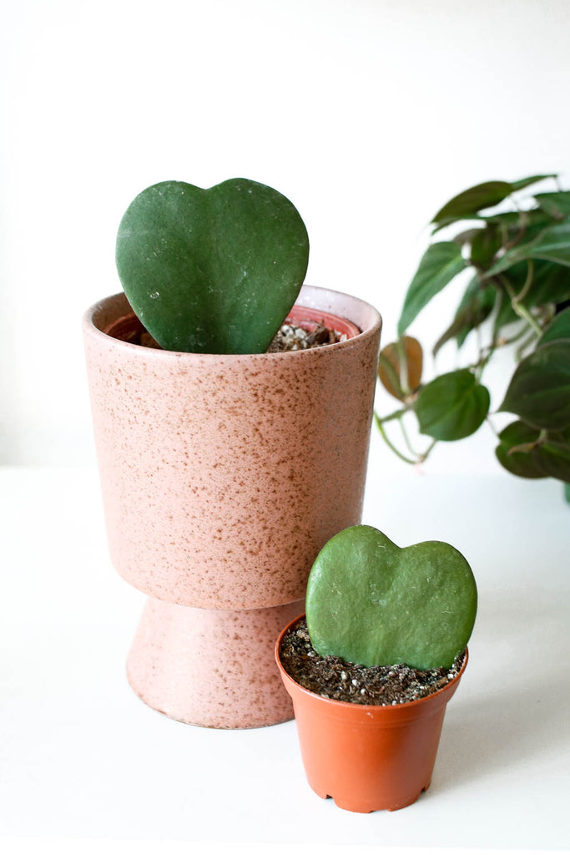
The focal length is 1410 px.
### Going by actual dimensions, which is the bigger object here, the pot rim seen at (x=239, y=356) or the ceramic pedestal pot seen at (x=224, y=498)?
The ceramic pedestal pot.

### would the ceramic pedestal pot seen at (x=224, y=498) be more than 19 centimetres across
No.

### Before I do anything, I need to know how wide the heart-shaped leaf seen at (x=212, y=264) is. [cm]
6.1 centimetres.

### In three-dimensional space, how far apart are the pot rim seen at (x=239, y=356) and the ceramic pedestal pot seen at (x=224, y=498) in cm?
4.8 centimetres.

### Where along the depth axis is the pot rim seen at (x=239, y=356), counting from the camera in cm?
42.9 centimetres.

